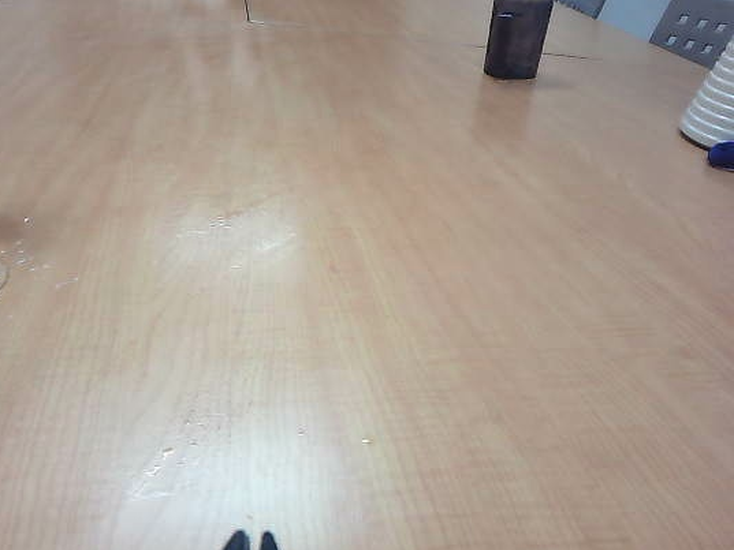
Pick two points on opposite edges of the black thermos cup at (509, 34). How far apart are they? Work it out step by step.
True size ≈ 7.1 cm
Endpoints: (490, 32), (543, 40)
Size in pixels = √((543 − 490)² + (40 − 32)²) = 54 px
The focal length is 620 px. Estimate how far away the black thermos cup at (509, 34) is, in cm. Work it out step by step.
Distance = focal length × true size / size in pixels = 620 × 7.1 / 54 = 81.5 cm
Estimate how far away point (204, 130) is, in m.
0.652
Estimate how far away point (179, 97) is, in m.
0.747
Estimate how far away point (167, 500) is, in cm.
26.5
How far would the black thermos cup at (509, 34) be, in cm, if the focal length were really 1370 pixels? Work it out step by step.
Distance = focal length × true size / size in pixels = 1370 × 7.1 / 54 = 180.1 cm
